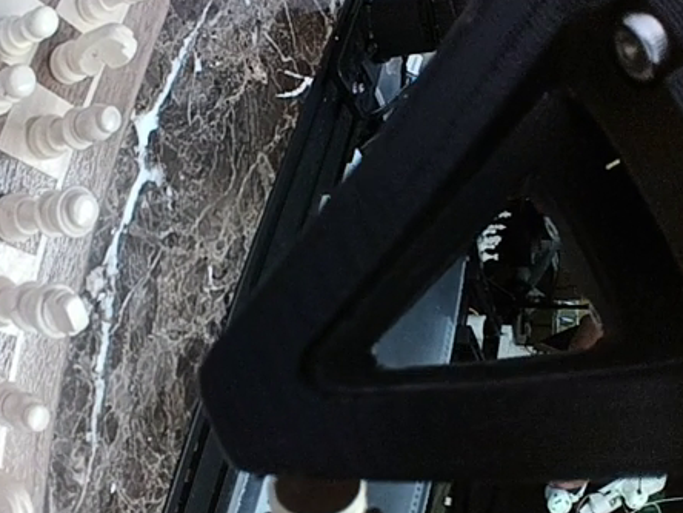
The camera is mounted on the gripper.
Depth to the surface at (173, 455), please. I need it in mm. 270 mm
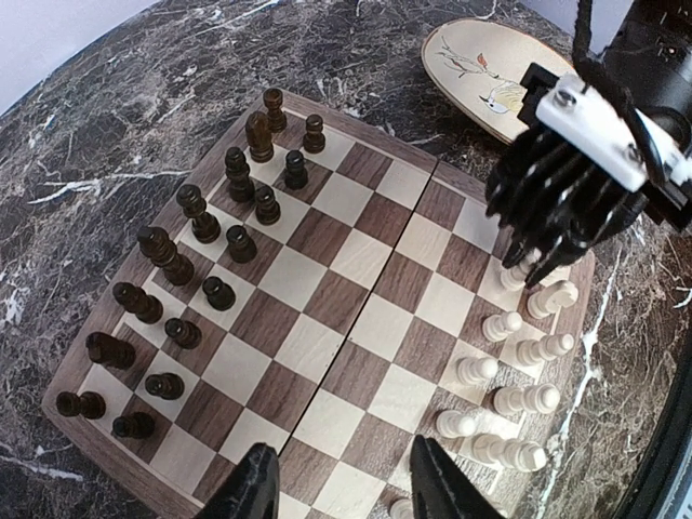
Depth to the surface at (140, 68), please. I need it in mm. 307 mm
